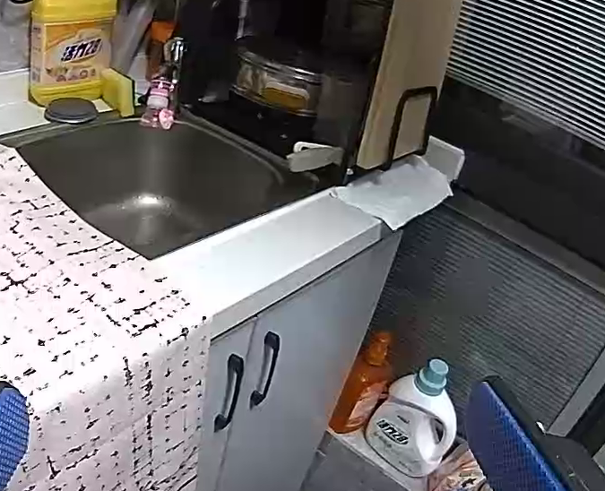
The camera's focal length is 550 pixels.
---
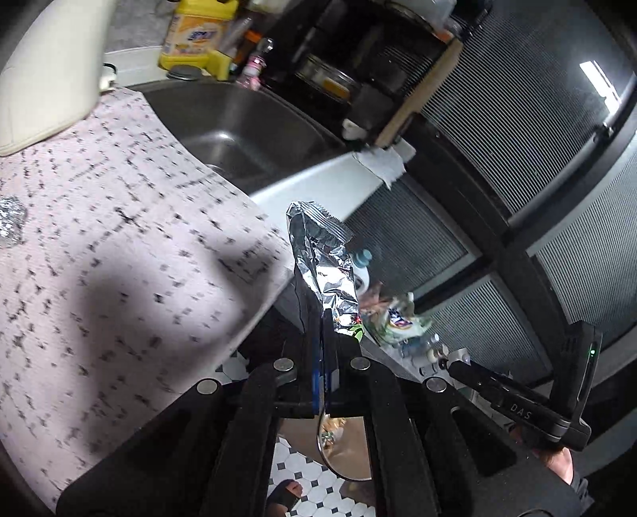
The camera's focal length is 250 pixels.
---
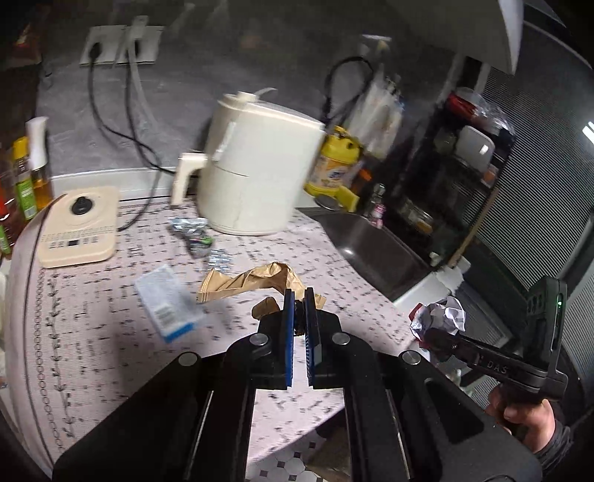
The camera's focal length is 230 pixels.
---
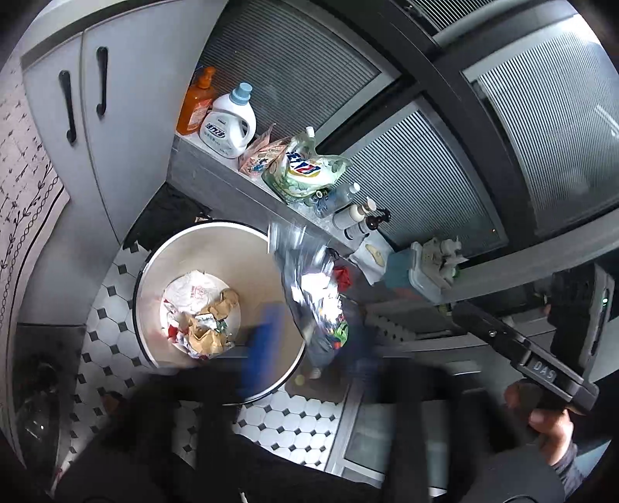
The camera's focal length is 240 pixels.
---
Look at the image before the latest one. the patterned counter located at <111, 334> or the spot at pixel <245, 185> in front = the patterned counter located at <111, 334>
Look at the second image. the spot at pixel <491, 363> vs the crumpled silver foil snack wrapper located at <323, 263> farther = the spot at pixel <491, 363>
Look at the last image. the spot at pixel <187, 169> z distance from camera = 29.8 in
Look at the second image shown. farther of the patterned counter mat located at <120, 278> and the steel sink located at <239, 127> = the steel sink
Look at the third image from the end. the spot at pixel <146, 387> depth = 4.6 in
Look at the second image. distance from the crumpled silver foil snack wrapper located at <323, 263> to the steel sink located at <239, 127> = 20.9 in
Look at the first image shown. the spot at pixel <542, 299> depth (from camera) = 34.6 in
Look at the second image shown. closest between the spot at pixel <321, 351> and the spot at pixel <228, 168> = the spot at pixel <321, 351>
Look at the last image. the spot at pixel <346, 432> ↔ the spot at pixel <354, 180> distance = 48.6 in
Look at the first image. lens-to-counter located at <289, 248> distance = 24.0 in
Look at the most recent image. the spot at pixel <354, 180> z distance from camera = 31.4 in
